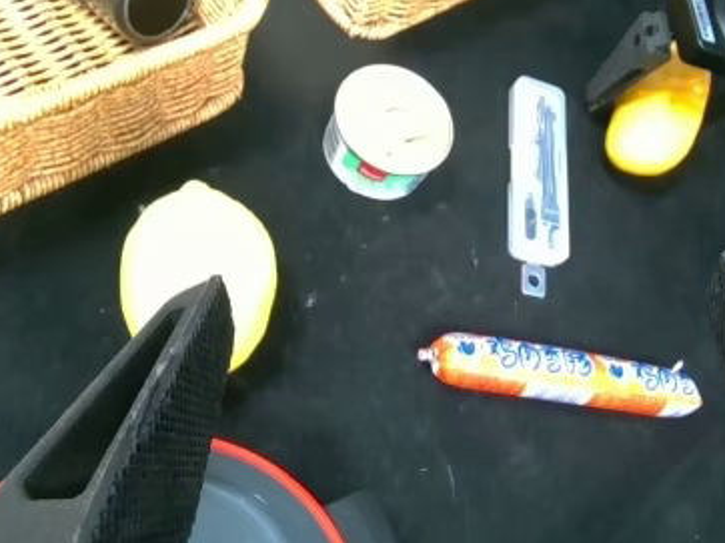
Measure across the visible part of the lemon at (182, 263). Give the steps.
Actual span ≈ 6.3 cm
Edge pixels: (125, 243), (273, 297)
Span in pixels = √((273 - 125)² + (297 - 243)²) = 158 px
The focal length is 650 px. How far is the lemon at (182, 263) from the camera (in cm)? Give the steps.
Depth = focal length · actual span / span in pixels = 650 · 6.3 / 158 = 25.9 cm
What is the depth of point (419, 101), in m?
0.349
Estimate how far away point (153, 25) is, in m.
0.312
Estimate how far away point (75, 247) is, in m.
0.294
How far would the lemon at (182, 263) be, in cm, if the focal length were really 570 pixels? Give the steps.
Depth = focal length · actual span / span in pixels = 570 · 6.3 / 158 = 22.7 cm
